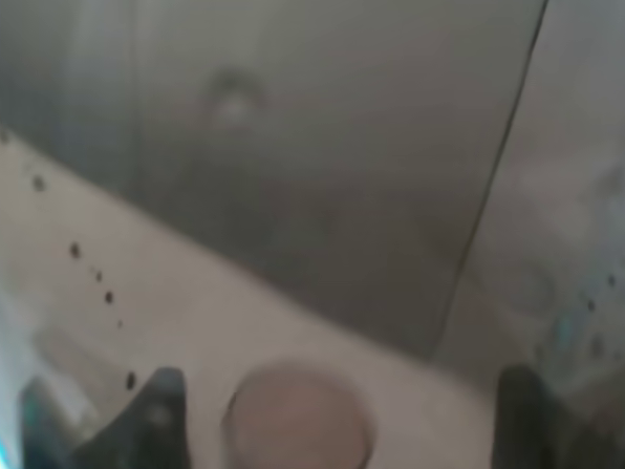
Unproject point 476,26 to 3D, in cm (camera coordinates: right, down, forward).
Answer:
(12.5, -15.8, 49.1)

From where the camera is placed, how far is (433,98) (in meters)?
0.53

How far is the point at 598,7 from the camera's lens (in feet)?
1.46

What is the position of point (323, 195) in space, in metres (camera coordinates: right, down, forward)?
(0.011, -0.038, 0.621)

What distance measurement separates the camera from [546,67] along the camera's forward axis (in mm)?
479

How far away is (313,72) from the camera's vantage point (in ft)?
1.88

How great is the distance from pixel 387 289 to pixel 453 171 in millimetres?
144

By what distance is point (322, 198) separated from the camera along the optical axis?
62.3 centimetres

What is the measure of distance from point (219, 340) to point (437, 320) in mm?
237

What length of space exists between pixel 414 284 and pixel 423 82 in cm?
19.4

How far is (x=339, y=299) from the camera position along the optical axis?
66.5cm

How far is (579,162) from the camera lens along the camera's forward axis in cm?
49.6

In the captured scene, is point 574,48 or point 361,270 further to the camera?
point 361,270

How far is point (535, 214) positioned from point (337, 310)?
23.3 centimetres

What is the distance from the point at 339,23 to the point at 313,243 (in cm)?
21.7

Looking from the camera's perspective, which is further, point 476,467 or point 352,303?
point 352,303

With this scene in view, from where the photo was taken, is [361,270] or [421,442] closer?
[421,442]

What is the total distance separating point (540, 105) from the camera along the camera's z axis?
492mm

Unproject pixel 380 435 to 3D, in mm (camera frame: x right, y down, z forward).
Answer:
(46, 136, 429)

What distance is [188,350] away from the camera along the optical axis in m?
0.46

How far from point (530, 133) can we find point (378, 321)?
0.811 feet
